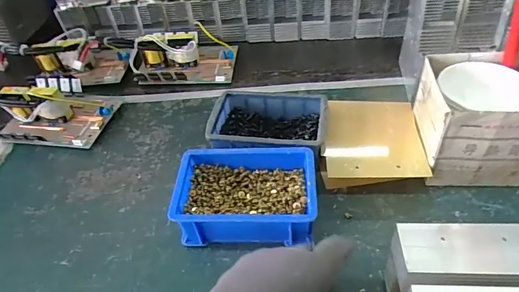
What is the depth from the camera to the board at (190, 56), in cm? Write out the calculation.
Edge pixels: (131, 53), (238, 51)
Real size parallel to the image plane ≈ 18.2 cm
Size in pixels = √((238 − 131)² + (53 − 51)²) = 107 px
Focal length ≈ 380 px
Distance from the camera = focal length × real size ÷ size in pixels = 380 × 18.2 ÷ 107 = 64.6 cm
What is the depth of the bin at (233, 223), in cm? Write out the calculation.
Edge pixels: (170, 198), (317, 196)
Real size parallel to the image plane ≈ 16.1 cm
Size in pixels = √((317 − 170)² + (198 − 196)²) = 147 px
Distance from the camera = focal length × real size ÷ size in pixels = 380 × 16.1 ÷ 147 = 41.6 cm
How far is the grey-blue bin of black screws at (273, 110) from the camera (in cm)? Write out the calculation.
Edge pixels: (209, 115), (326, 127)
Real size parallel to the image plane ≈ 15.1 cm
Size in pixels = √((326 − 209)² + (127 − 115)²) = 118 px
Distance from the camera = focal length × real size ÷ size in pixels = 380 × 15.1 ÷ 118 = 48.6 cm
